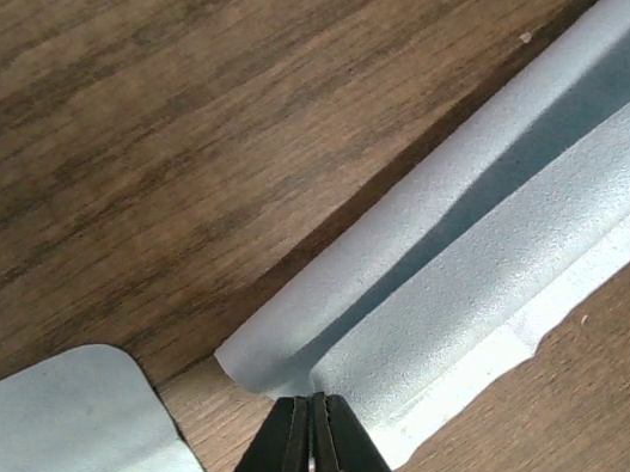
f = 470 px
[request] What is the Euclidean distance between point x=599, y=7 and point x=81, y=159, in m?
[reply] It comes to 0.115 m.
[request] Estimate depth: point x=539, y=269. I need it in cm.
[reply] Approximately 10.0 cm.
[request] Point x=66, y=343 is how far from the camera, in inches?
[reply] 3.7 in.
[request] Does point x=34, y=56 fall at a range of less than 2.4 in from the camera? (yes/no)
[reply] no
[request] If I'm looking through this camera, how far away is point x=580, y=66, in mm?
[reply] Roughly 103 mm.
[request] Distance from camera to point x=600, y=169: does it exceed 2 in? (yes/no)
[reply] yes
